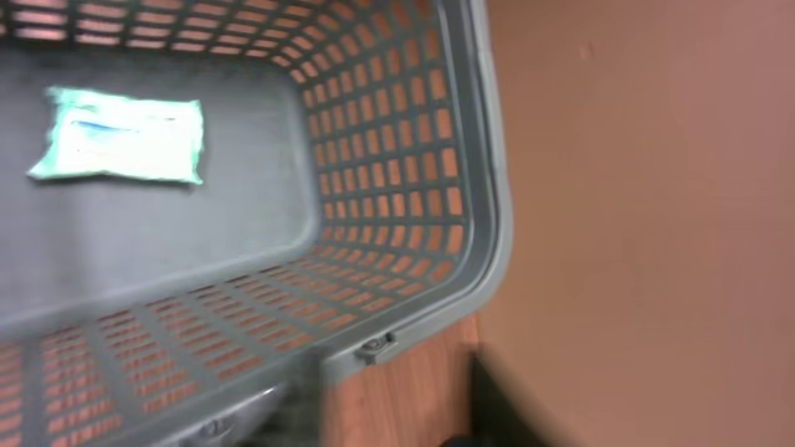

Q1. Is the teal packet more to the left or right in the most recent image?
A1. left

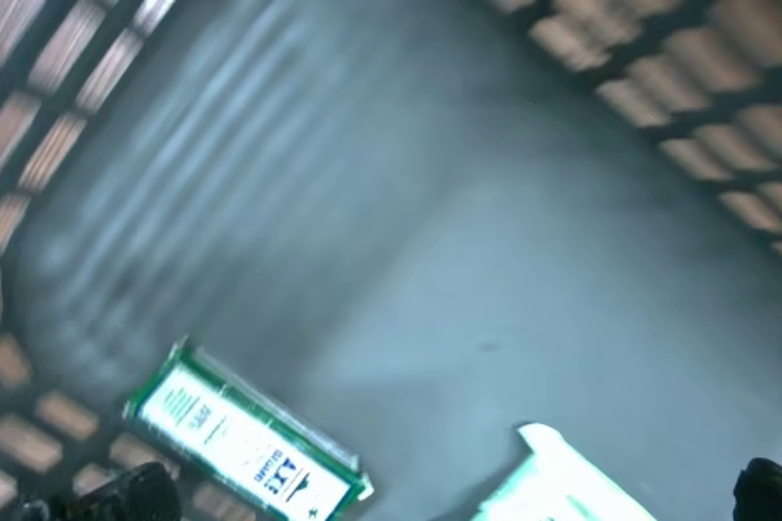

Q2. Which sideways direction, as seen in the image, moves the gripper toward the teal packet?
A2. left

